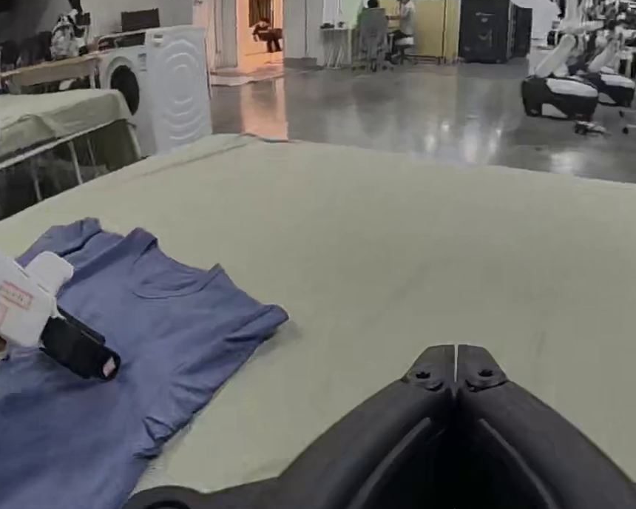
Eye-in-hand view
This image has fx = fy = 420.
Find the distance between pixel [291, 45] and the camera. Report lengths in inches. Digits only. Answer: 272.0
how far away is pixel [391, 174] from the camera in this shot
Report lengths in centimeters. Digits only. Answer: 91.6
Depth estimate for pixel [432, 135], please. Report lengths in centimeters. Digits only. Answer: 296.1
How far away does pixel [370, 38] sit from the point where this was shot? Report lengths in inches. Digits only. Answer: 238.8
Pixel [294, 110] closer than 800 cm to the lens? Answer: yes
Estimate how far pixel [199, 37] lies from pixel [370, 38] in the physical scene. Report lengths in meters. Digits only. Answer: 4.288
